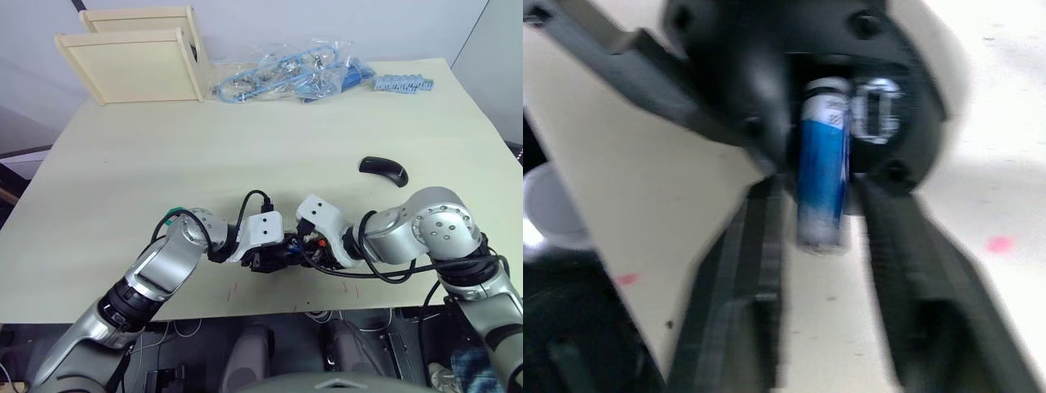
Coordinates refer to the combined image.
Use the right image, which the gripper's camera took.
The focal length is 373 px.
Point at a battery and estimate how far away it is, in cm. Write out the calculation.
Location: (820, 174)
Opposite edges: (817, 248), (829, 94)
Apparent span = sqrt((829 - 817)**2 + (248 - 94)**2) = 154 px
Actual span ~ 4.0 cm
Depth = focal length * actual span / apparent span = 373 * 4.0 / 154 = 9.7 cm
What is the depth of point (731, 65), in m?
0.102
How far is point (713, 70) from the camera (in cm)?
10.5
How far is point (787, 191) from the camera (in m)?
0.104
